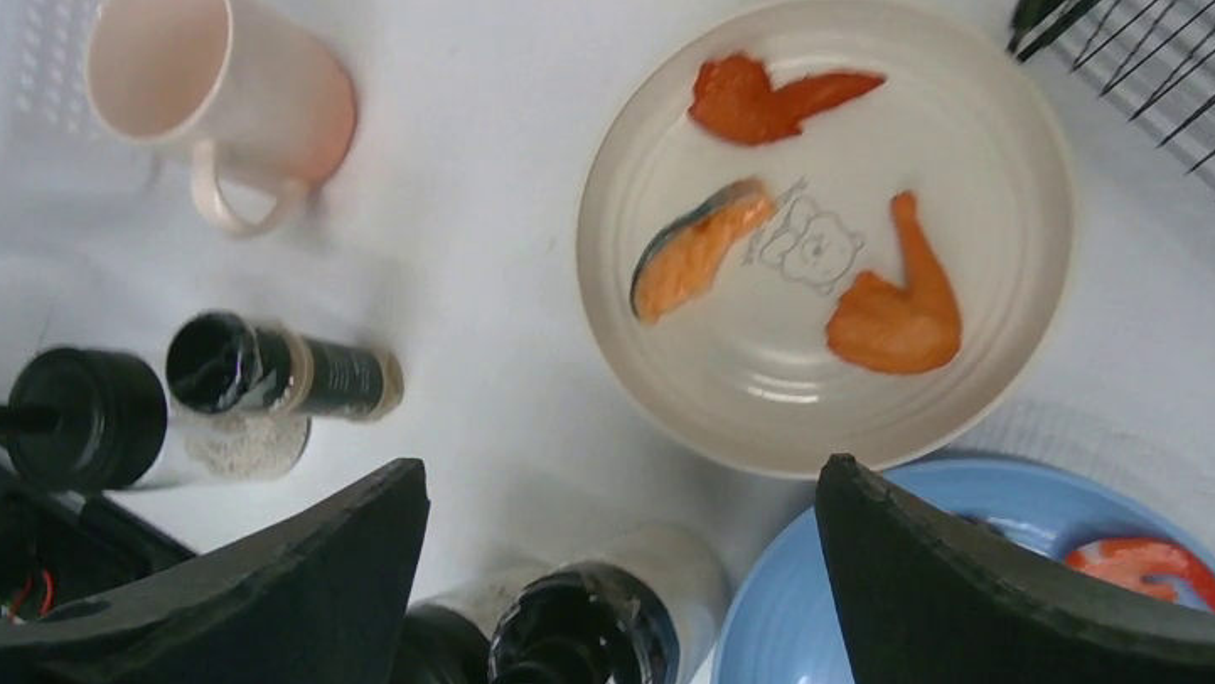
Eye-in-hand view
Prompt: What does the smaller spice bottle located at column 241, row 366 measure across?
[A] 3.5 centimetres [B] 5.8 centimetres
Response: A

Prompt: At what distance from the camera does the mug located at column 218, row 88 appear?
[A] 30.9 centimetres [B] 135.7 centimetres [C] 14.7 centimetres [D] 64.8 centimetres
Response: A

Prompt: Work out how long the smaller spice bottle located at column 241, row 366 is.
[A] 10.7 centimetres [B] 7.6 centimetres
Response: A

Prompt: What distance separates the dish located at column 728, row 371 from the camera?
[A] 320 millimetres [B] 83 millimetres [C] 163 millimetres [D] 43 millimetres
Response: A

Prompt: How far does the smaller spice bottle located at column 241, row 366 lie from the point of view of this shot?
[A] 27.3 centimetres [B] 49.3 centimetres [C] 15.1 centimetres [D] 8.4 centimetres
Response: A

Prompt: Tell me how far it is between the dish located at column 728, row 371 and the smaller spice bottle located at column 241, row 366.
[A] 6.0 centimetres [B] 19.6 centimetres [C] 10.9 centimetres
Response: B

